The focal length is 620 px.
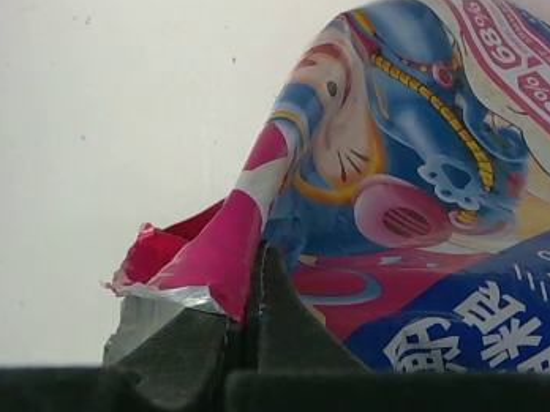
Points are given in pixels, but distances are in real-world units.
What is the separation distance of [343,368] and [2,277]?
2.705ft

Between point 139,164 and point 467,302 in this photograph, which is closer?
point 467,302

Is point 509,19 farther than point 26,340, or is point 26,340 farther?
point 26,340

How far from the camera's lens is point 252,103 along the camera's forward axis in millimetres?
550

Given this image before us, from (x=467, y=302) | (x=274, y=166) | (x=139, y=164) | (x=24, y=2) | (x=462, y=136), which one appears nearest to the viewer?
(x=274, y=166)

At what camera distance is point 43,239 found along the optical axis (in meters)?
0.755

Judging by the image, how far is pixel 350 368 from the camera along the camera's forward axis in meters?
0.080

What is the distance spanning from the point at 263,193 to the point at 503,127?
0.182 m

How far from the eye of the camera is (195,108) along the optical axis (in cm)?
59.3

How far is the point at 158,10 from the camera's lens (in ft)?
2.050

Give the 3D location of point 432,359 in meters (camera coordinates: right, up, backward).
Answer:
(0.042, -0.041, -0.167)

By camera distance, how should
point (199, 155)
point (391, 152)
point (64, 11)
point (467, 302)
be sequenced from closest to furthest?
1. point (467, 302)
2. point (391, 152)
3. point (199, 155)
4. point (64, 11)

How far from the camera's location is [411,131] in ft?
0.800

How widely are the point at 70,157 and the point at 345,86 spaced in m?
0.565

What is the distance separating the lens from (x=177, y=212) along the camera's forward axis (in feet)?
1.997

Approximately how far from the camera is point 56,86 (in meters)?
0.737

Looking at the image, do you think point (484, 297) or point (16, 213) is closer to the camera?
point (484, 297)

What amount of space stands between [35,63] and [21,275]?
0.266 metres

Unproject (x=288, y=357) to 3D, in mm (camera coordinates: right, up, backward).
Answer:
(2, -20, -83)

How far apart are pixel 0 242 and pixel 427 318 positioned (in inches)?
29.88

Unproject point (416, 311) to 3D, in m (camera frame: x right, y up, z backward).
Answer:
(0.039, -0.029, -0.172)

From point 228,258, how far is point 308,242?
0.058 metres

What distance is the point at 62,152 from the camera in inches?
28.67
